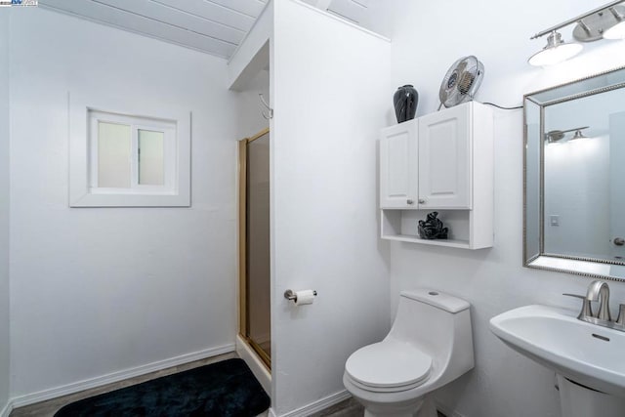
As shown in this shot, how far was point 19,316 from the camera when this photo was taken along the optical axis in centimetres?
179

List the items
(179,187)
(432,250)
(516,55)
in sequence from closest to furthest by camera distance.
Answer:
1. (516,55)
2. (432,250)
3. (179,187)

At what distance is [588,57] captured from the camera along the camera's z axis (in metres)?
1.12

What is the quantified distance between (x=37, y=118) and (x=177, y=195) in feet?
3.13

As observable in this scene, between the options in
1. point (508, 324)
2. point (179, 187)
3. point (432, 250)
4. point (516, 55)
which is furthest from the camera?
point (179, 187)

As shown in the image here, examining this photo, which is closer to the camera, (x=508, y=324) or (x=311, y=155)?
(x=508, y=324)

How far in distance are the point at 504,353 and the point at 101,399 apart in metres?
2.44

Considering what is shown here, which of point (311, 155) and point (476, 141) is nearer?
point (476, 141)

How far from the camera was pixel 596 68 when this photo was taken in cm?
110

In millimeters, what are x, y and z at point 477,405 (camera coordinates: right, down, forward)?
(886, 1062, 1505)

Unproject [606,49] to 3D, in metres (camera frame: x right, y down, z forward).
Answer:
(1.13, -0.61, 1.08)

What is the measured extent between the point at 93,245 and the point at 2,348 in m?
0.72

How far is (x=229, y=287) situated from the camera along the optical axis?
2.49 metres

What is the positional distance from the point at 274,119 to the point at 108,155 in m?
1.41

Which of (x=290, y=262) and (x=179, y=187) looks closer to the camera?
(x=290, y=262)

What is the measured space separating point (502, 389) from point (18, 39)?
3.47m

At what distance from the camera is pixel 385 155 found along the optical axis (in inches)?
69.3

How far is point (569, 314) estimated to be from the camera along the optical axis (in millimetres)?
1128

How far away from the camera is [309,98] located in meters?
1.68

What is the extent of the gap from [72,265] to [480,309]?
2.59 m

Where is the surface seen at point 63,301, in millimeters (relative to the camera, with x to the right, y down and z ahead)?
(-1694, 632, 1904)

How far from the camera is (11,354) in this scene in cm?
177

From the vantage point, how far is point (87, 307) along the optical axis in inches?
77.5
